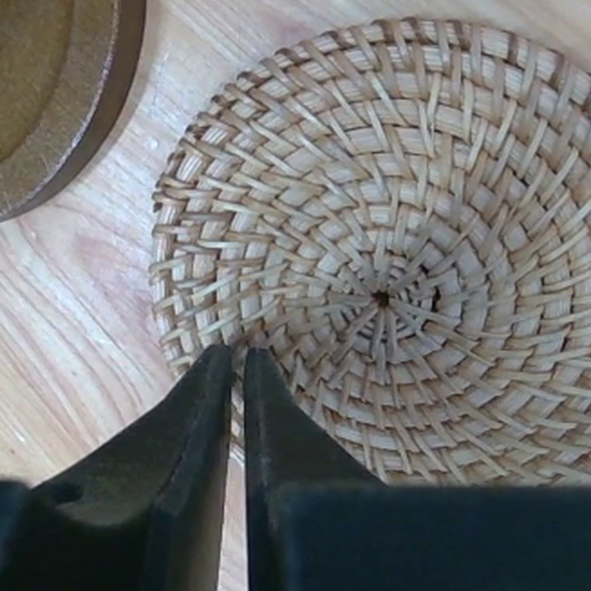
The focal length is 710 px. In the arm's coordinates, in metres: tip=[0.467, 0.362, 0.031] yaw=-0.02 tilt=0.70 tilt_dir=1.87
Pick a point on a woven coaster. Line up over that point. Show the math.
Woven coaster: at (423, 210)
Going straight down, the gripper lands at: (249, 353)
Error right in the picture ≈ 0.036 m
Error up in the picture ≈ 0.034 m
Picture right, in the arm's axes = (cos(yaw), sin(yaw)) = (cos(-0.02), sin(-0.02)) = (1.000, -0.020)
Picture up, in the arm's axes = (-sin(yaw), cos(yaw)) = (0.020, 1.000)
Move = error right * picture right + error up * picture up = 0.036 * (1.000, -0.020) + 0.034 * (0.020, 1.000) = (0.037, 0.033) m
Target = tip + move = (0.467, 0.362) + (0.037, 0.033) = (0.504, 0.395) m
Length of the move = sqrt(0.037^2 + 0.033^2) = 0.050 m
Already lined up (within 0.02 m)? 0.050 >= 0.02, so no
